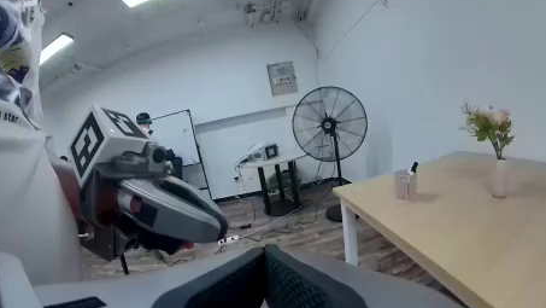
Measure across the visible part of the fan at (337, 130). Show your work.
True size ≈ 78.1 cm
Edges: (303, 99), (357, 149)
Size in the image = √((357 - 303)² + (149 - 99)²) = 74 px
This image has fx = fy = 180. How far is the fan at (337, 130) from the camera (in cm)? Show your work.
Distance = focal length × true size / size in the image = 180 × 78.1 / 74 = 190.0 cm
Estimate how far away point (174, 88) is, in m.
2.818
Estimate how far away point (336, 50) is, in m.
2.240
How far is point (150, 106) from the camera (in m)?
2.811
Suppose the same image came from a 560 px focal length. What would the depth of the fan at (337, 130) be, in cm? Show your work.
Distance = focal length × true size / size in the image = 560 × 78.1 / 74 = 591.0 cm
